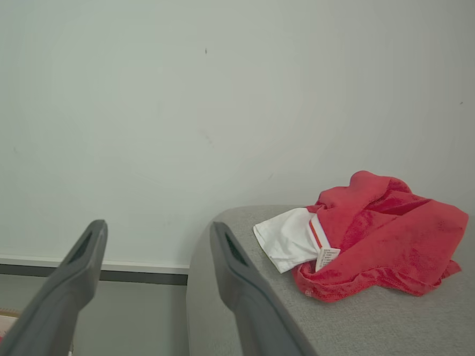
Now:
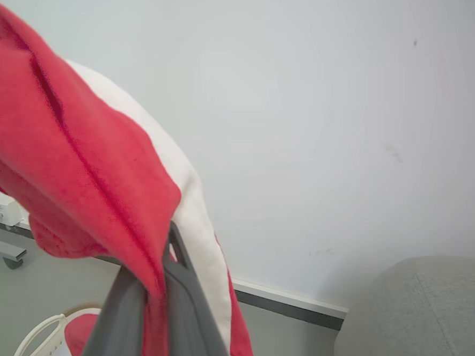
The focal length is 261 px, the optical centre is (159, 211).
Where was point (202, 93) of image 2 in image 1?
[45, 88]
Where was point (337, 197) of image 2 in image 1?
[172, 174]
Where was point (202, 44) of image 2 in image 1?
[38, 42]
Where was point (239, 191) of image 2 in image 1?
[95, 178]
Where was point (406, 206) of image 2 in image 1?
[218, 176]
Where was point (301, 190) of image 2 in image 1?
[144, 172]
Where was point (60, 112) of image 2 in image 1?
moved
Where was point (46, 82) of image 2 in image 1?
moved
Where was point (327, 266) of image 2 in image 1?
[177, 233]
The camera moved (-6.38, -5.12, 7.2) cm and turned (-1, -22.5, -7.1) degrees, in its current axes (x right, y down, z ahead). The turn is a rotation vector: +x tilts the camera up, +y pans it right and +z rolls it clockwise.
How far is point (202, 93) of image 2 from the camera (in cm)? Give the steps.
Match in image 1: (45, 88)
Lens distortion: small
Without the rotation = (45, 88) rotated by (1, 22.5, 7.1) degrees = (168, 86)
Parallax in x = 168 − 202 = -34 px
Pixels from centre = 168 − 159 = 9 px
Depth = (focal length × move right − pixels from centre × move ahead) ÷ parallax = (261 × (-6.38) − 9 × 7.2) ÷ (-34) = (-1665.18 − 64.8) ÷ (-34) = -1729.98 ÷ (-34) = 50.9 cm
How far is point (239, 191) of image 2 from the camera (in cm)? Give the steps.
Match in image 1: (95, 178)
Lens distortion: small
Without the rotation = (95, 178) rotated by (1, 22.5, 7.1) degrees = (204, 173)
Parallax in x = 204 − 239 = -35 px
Pixels from centre = 204 − 159 = 45 px
Depth = (focal length × move right − pixels from centre × move ahead) ÷ parallax = (261 × (-6.38) − 45 × 7.2) ÷ (-35) = (-1665.18 − 324) ÷ (-35) = -1989.18 ÷ (-35) = 56.8 cm
